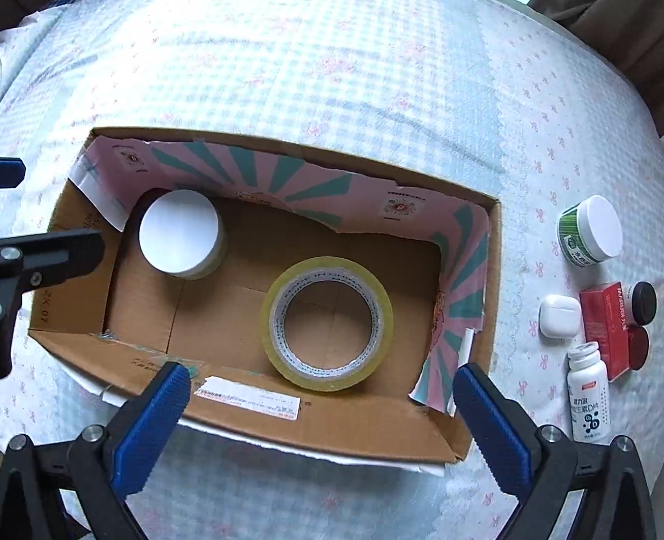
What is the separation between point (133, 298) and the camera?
247mm

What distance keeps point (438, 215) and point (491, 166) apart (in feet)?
0.452

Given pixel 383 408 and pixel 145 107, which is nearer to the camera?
pixel 383 408

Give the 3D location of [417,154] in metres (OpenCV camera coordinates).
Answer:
(0.086, -0.114, 0.287)

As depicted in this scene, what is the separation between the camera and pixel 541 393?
9.82 inches

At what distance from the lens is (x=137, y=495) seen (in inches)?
8.21

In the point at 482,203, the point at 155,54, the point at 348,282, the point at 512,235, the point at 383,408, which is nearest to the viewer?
the point at 482,203

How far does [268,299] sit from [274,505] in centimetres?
19.1

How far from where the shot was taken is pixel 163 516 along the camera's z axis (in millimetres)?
206

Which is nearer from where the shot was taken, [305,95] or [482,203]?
[482,203]

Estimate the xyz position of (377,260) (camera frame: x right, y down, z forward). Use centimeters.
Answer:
(3.9, -0.8, 26.3)

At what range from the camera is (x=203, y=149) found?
7.55 inches

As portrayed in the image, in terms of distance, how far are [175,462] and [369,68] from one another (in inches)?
18.01

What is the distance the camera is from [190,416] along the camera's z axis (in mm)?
145

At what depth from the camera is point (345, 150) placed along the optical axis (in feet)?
0.933

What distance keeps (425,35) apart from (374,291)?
1.183ft

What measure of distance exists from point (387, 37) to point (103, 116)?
381 millimetres

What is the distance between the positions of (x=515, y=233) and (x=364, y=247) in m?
0.162

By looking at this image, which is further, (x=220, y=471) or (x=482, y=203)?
(x=220, y=471)

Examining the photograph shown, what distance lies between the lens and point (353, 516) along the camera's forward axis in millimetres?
218

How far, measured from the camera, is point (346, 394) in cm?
22.2

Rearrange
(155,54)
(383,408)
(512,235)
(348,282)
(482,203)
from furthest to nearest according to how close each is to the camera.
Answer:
(155,54) → (512,235) → (348,282) → (383,408) → (482,203)

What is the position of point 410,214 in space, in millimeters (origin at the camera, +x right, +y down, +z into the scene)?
(57, -40, 220)
